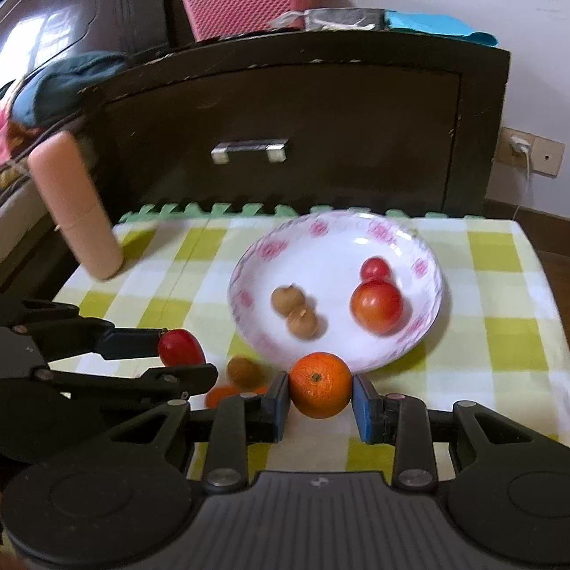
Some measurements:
Q1. To push the pink cylinder at (56, 167) closer to the metal drawer handle, which way in the camera image should the gripper shove it, right or left?
(A) left
(B) right
A1. B

Q2. With a dark bar growing down from the image's top, would the pink cylinder at (56, 167) stay uncovered longer than the big red tomato at (375, 301)?
(A) no
(B) yes
A2. A

Q3. If someone pokes the left side of the metal drawer handle from the camera's perspective, does it slide closer or farther with respect to the pink cylinder at (56, 167)?
(A) farther
(B) closer
A3. A

Q4. Where should a text box go to avoid covering the big red tomato at (375, 301), left or right?
(A) left
(B) right
A4. A

Q5. Judging sizes from this photo as if everything were the same distance away, would you overestimate or underestimate the size of the small orange at (319, 379) relative to the pink cylinder at (56, 167)?
(A) underestimate
(B) overestimate
A5. B

